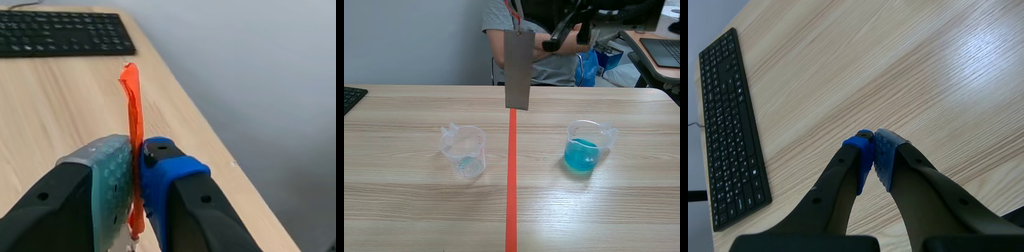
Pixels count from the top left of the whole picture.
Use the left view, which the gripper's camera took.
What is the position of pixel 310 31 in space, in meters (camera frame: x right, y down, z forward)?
(0.272, -0.180, 0.767)

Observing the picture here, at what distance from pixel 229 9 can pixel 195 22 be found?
75 mm

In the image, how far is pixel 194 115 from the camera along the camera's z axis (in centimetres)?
66.9

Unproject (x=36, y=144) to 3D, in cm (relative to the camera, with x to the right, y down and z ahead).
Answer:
(-17.4, 2.5, 53.4)

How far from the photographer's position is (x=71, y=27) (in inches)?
28.48

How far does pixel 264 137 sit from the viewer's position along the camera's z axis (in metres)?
0.942

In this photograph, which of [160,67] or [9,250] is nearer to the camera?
[9,250]

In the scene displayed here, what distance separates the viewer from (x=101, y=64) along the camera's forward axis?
2.285 feet

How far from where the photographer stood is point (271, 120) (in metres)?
0.909

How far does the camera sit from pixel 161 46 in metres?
0.872

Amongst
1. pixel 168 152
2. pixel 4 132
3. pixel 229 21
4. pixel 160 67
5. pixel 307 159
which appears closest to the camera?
pixel 168 152

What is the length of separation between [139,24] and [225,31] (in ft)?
0.595

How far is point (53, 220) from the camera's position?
83 mm

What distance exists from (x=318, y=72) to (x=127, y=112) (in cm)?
42.1

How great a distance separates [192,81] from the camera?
0.901m

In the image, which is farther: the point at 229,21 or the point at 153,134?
the point at 229,21
